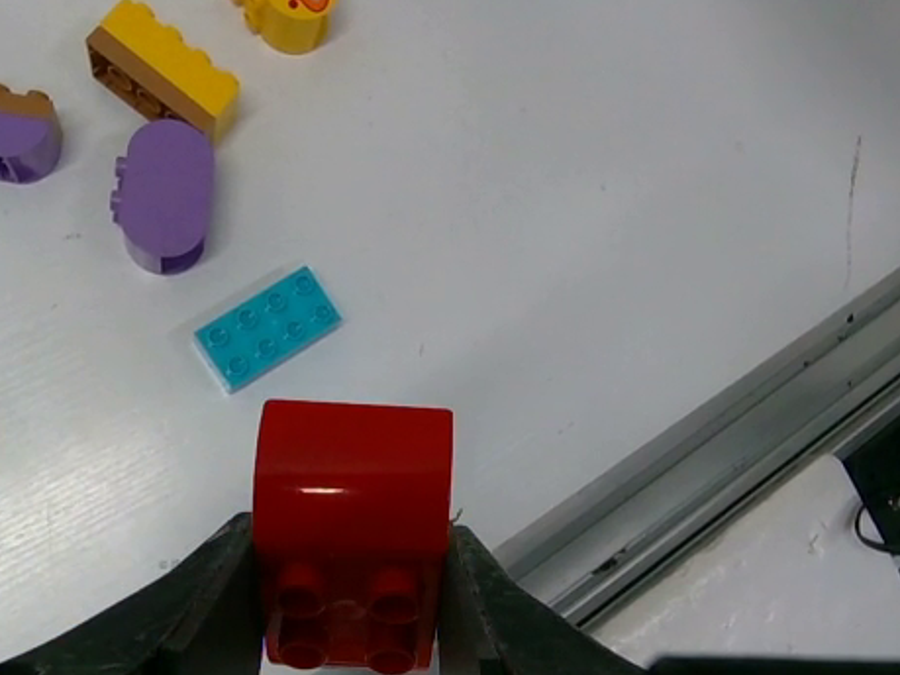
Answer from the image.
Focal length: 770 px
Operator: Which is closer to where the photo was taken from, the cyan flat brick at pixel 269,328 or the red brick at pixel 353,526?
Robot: the red brick
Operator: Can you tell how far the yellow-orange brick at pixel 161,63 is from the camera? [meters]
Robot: 0.344m
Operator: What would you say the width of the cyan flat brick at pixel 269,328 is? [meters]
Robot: 0.033m
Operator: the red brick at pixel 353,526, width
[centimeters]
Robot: 3.2cm
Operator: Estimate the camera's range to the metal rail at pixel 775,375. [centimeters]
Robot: 46.5cm
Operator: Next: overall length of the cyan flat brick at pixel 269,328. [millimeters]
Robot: 64mm
